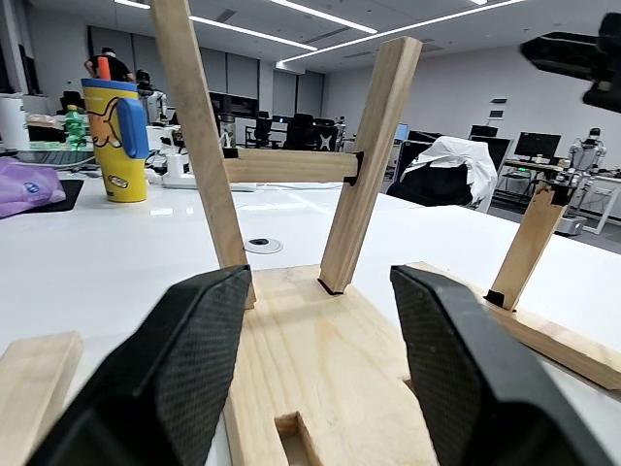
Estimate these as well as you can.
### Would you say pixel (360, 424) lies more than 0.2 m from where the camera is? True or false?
false

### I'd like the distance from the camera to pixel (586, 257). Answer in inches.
21.0 in

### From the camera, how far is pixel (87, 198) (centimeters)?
57.1 cm

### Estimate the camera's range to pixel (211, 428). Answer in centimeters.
7.2 cm

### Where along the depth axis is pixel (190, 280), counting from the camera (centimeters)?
7.8 cm

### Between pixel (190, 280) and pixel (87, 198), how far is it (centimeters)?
65.2 cm

